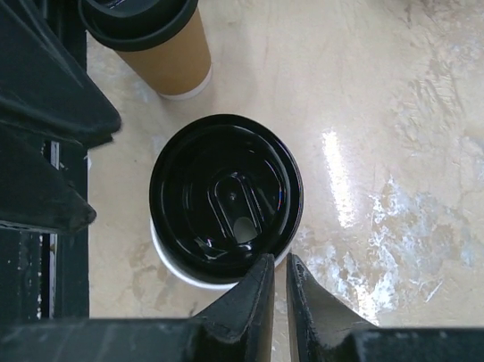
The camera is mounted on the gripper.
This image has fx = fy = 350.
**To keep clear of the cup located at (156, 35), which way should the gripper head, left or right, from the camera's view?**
right

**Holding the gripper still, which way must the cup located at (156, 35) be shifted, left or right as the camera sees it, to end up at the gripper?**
right

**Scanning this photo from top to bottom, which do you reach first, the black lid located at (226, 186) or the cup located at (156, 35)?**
the cup

